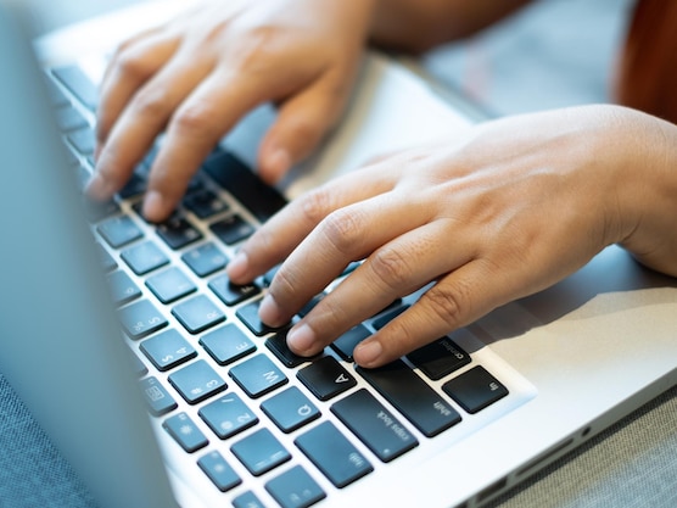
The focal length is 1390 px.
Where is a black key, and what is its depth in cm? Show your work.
Position in the image: (412, 397)
Edge pixels: (357, 367), (449, 426)
Size in the image = √((449 - 357)² + (426 - 367)²) = 109 px
True size ≈ 3.8 cm
Distance = focal length × true size / size in the image = 1390 × 3.8 / 109 = 48.5 cm
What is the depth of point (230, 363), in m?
0.497
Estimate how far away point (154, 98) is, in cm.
59.4
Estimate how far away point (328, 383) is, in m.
0.486
